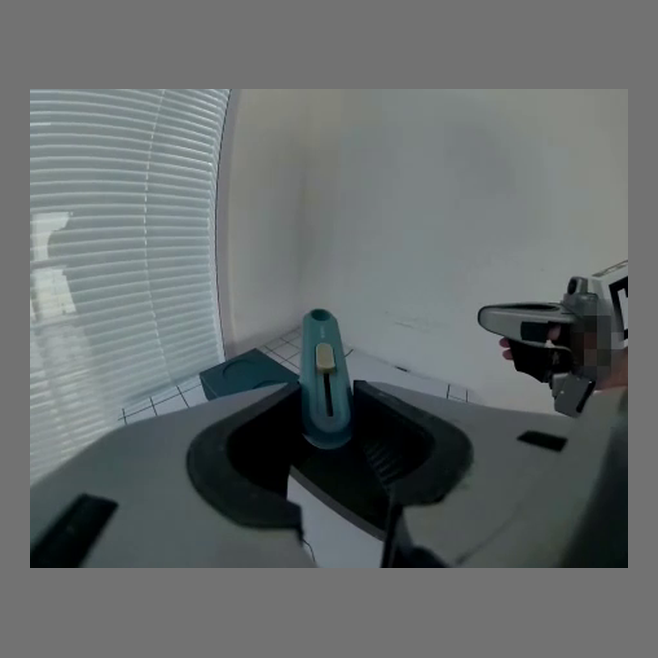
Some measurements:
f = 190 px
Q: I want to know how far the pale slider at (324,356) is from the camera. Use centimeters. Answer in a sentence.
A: From the lens, the pale slider at (324,356) is about 11.6 centimetres away.
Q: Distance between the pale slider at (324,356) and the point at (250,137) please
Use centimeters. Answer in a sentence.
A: The actual distance between the pale slider at (324,356) and the point at (250,137) is close to 55.1 centimetres.
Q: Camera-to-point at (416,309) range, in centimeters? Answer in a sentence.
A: The z-distance from the camera to the point at (416,309) is 46.8 centimetres.
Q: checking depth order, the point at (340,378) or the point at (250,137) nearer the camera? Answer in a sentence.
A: Between the point at (340,378) and the point at (250,137), the lens is nearest to the point at (340,378).
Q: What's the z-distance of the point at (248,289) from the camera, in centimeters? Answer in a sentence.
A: From where the picture was taken, the point at (248,289) is about 48.3 centimetres away.
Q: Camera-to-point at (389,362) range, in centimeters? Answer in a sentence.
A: The picture puts the point at (389,362) at a depth of 55.3 centimetres.
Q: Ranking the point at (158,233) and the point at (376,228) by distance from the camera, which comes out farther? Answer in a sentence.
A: Between the point at (158,233) and the point at (376,228), the object deeper in the scene is the point at (376,228).
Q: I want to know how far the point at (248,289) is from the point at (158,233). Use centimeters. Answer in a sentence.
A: A straight line from the point at (248,289) to the point at (158,233) would be 25.1 centimetres long.
